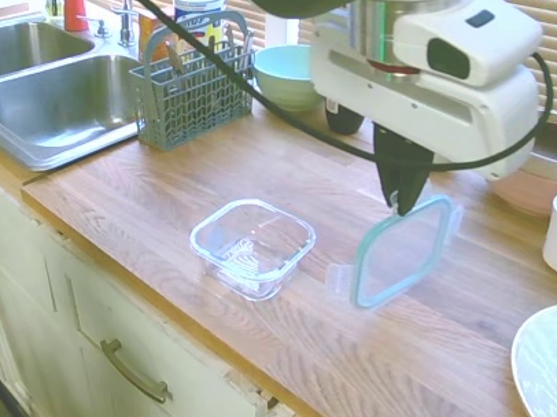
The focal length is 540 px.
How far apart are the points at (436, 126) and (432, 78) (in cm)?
4.7
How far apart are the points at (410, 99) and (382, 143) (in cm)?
7.2
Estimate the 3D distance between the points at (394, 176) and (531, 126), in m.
0.138
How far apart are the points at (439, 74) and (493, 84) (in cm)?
3.4
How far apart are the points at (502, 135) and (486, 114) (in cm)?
1.7
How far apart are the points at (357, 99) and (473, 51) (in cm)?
13.8
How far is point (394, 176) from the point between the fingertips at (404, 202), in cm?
3.8
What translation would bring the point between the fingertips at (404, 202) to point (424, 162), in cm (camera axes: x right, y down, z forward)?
0.3, -3.8, -4.8
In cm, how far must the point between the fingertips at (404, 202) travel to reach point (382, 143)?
6.9
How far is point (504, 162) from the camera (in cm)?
36.3
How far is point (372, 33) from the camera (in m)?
0.372
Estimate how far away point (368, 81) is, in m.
0.439
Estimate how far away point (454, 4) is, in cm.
34.9
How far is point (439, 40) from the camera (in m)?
0.341
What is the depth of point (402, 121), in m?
0.427
